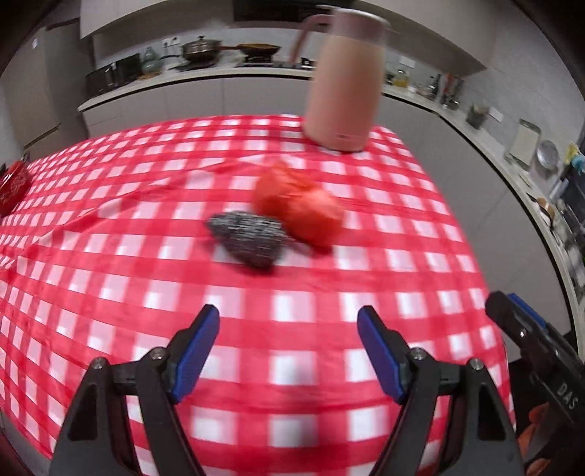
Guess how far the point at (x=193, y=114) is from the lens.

129.8 cm

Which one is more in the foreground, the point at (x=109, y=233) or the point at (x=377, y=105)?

the point at (x=109, y=233)

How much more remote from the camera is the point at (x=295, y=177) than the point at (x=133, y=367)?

14.9 cm

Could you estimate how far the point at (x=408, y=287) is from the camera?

21.5 cm

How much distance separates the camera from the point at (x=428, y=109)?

125.6 cm

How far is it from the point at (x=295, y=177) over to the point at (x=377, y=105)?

23.9 cm

